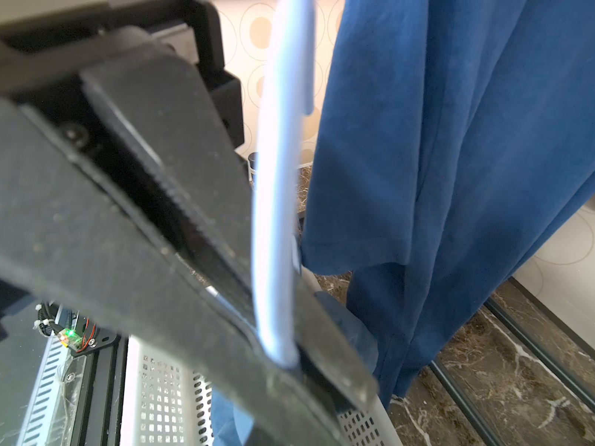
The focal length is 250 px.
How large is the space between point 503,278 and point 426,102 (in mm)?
277

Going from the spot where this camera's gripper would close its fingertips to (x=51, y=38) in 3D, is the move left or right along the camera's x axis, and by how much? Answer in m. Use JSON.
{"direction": "left", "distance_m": 0.053}

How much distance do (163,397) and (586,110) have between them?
516mm

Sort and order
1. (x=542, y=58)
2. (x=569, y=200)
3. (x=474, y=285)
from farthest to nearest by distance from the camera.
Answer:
(x=474, y=285)
(x=569, y=200)
(x=542, y=58)

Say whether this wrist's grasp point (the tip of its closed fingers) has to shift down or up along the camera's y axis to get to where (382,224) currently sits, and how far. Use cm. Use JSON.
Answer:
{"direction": "up", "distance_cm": 4.9}

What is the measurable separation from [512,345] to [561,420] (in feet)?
0.310

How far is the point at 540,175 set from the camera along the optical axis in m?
0.234

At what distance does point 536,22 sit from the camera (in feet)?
0.496

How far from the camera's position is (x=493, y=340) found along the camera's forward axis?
16.68 inches

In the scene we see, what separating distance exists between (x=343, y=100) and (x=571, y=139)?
8.75 inches

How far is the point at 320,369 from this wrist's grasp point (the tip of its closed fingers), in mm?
55

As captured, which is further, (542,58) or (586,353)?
(586,353)

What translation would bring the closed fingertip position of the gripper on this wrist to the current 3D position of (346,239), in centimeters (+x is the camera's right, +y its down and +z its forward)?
(3.6, -3.8, 8.9)

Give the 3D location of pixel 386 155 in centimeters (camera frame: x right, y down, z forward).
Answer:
(5.1, -3.6, 14.3)

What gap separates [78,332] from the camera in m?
0.432

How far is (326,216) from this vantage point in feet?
0.584

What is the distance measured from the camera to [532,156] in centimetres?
22.0

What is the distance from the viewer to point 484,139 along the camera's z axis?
0.657 ft

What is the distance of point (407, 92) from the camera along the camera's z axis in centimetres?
12.5

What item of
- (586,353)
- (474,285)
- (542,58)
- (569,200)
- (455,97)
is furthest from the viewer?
(586,353)

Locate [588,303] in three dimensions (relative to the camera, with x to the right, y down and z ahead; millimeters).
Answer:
(497, 129, 428)

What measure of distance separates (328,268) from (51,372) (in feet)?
1.643

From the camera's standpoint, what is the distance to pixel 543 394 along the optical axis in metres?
0.371

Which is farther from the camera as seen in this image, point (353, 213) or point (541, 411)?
point (541, 411)

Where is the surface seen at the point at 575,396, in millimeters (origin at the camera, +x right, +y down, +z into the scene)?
(408, 237, 368)

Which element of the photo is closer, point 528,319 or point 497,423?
point 497,423

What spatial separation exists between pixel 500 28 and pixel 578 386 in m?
0.493
